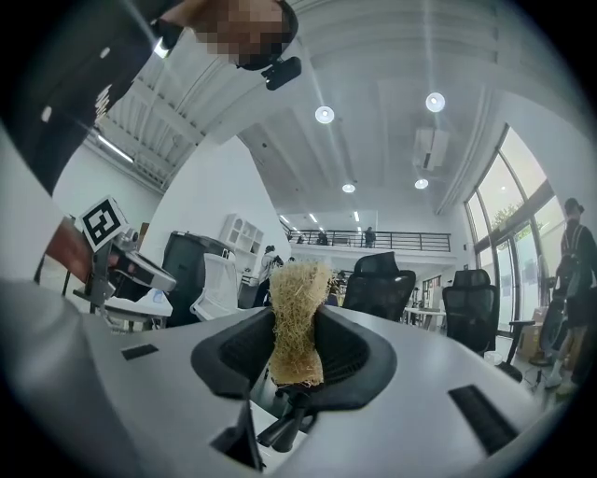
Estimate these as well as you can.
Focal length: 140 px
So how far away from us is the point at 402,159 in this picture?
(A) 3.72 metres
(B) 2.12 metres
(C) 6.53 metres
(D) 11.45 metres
A
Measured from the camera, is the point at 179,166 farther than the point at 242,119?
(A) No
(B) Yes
B
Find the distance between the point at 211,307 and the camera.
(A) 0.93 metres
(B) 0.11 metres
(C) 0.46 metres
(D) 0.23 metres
A
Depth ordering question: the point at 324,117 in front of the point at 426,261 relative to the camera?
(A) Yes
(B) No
A
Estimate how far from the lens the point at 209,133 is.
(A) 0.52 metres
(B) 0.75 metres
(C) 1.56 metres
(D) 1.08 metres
C
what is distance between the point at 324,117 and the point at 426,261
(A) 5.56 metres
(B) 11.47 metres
A
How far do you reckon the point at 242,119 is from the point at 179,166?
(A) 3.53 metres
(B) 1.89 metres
B
